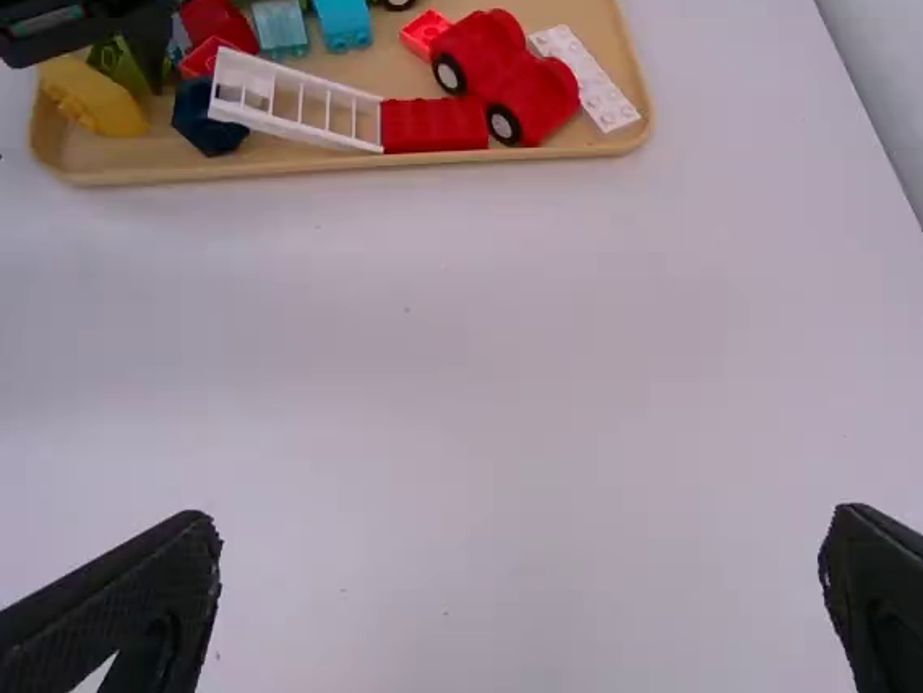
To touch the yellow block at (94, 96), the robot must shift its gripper 24.2cm left, 2.7cm up and 30.1cm forward.
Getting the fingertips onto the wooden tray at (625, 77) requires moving 7.1cm right, 2.6cm up and 40.6cm forward.
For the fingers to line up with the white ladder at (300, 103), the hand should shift 13.4cm left.
